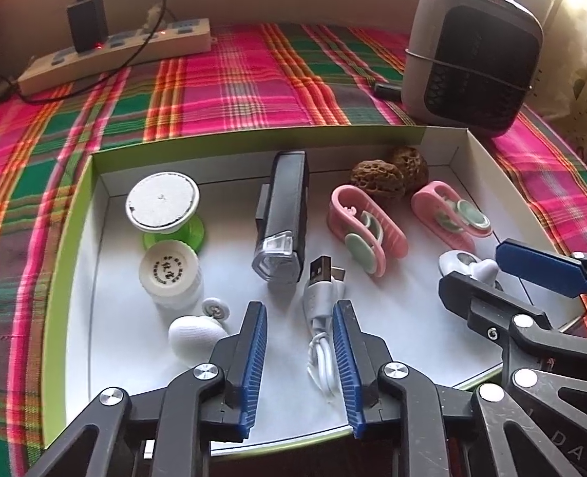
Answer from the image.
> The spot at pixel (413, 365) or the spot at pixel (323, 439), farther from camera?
the spot at pixel (413, 365)
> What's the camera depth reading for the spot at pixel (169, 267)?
Approximately 124 mm.
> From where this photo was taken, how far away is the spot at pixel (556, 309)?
Roughly 128 mm.
